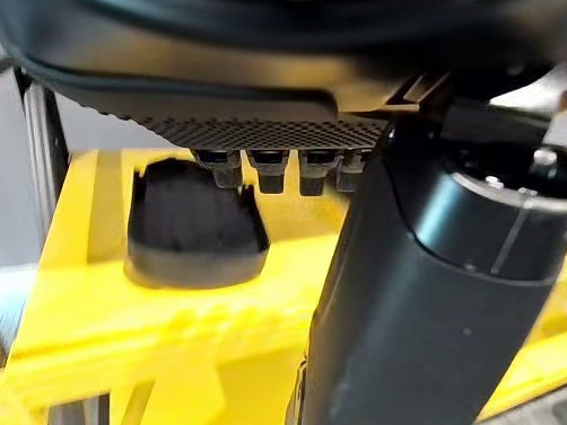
- Tell me whether the point at (x=76, y=94) is closer to the camera than the point at (x=551, y=423).
= yes
- Which is closer: the point at (x=102, y=271), the point at (x=372, y=300)?
= point at (x=372, y=300)
- How far is the point at (x=348, y=231) from me, looking through this camera (cm)?
= 8.4
- Distance between the point at (x=489, y=240) and the point at (x=348, y=231) please
Give it in cm.
= 3.2
- Work out how much farther the point at (x=357, y=226) lies from the camera than the point at (x=489, y=240) does. Give it in cm.
= 2.0
- The point at (x=372, y=300) and the point at (x=551, y=423): distance (cm)?
= 108.8
